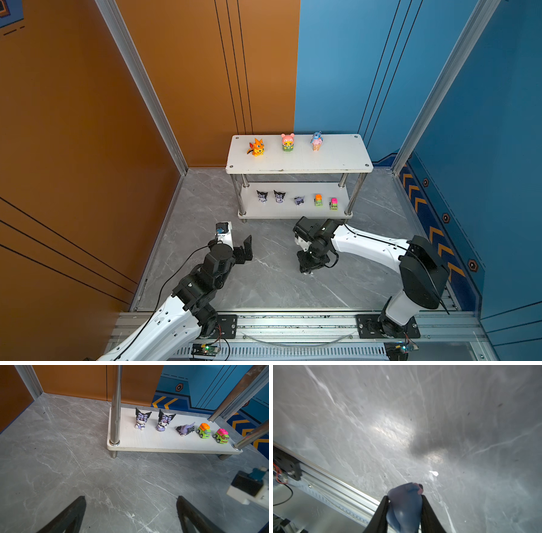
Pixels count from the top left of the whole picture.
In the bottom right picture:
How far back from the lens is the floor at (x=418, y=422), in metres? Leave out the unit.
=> 0.114
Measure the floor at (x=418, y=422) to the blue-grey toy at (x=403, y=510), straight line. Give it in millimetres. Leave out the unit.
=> 87
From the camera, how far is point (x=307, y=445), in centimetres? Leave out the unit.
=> 18.8
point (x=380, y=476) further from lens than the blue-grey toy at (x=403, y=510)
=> Yes
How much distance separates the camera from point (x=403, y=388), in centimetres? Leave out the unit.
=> 10.4
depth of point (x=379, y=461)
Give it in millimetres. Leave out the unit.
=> 156
